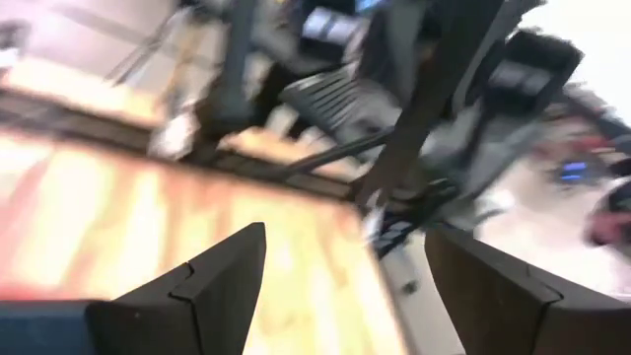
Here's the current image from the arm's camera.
### Is point [226, 230] nearer than 1 metre to the camera or not? Answer yes or no.
Yes

### Estimate how far from the lens point [48, 275] is. Reply in plain English.
Its depth is about 0.361 metres.

### the depth at point [225, 305]? Reply in plain English.
The camera is 0.072 metres from point [225, 305].

### I need to know if point [528, 229] is closer than 2.1 metres to the camera. Answer yes or no.
No

### Which one is more in the foreground, point [231, 318] or point [528, 33]? Reply in plain English.
Point [231, 318] sits closer.

### i need the depth for point [247, 184]
Reply in plain English.
Estimated at 0.632 metres.

### Give an estimate of the distance between point [528, 229] and point [247, 184]. Reply in plain English.
Roughly 3.552 metres.

### Point [231, 318] and point [225, 305]: distance? Reply in plain English.
Approximately 0.006 metres.

